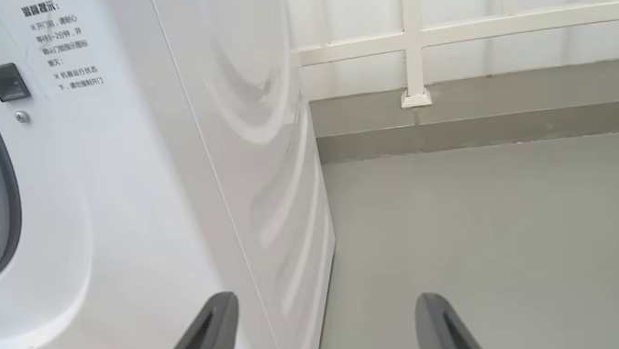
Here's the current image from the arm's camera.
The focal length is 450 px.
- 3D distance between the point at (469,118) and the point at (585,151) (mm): 237
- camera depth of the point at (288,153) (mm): 552
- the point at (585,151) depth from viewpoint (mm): 906
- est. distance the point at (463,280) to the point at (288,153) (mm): 344
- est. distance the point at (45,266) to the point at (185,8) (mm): 242
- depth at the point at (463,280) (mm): 672
